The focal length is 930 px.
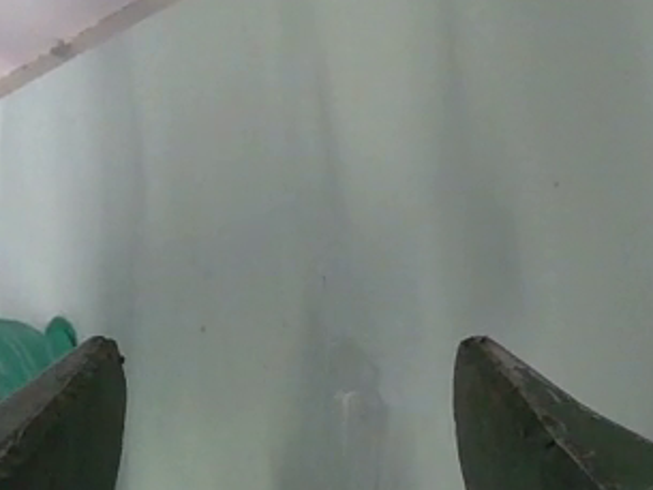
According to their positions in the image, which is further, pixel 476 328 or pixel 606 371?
pixel 476 328

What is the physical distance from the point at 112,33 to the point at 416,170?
1.077 feet

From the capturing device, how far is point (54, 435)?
0.104 metres

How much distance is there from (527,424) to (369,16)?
0.489m

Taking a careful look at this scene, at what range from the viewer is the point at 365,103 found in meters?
0.556

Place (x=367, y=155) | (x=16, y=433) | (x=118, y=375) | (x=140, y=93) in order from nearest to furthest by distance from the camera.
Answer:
(x=16, y=433) < (x=118, y=375) < (x=367, y=155) < (x=140, y=93)

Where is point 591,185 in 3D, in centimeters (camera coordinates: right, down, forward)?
(13.0, -3.0, 46.0)

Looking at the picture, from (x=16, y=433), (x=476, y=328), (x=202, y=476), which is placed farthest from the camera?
(x=202, y=476)

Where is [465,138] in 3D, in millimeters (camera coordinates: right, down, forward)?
(76, -59, 510)

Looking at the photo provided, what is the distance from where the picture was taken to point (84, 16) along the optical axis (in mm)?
745

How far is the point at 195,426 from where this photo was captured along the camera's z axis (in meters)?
0.603

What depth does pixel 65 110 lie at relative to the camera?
0.750 meters

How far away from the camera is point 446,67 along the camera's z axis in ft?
1.718

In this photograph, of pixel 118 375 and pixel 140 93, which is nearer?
pixel 118 375

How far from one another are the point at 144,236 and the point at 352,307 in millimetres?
197

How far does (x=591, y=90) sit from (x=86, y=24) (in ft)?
1.481

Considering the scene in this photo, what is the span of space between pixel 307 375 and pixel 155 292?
0.150 meters

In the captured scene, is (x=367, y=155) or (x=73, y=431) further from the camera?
(x=367, y=155)

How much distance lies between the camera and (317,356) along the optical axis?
1.801ft

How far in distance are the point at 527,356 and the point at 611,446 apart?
0.378 m

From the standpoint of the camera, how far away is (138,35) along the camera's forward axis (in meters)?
0.705

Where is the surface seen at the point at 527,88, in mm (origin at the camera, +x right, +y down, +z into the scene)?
(106, -83, 491)

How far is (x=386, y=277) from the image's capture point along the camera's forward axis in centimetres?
52.8
